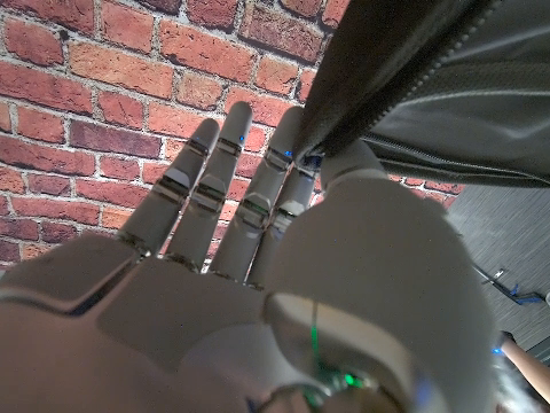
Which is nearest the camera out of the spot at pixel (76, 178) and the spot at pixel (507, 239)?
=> spot at pixel (76, 178)
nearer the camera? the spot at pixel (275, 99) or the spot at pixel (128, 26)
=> spot at pixel (128, 26)
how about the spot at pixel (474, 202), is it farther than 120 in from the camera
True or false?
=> false
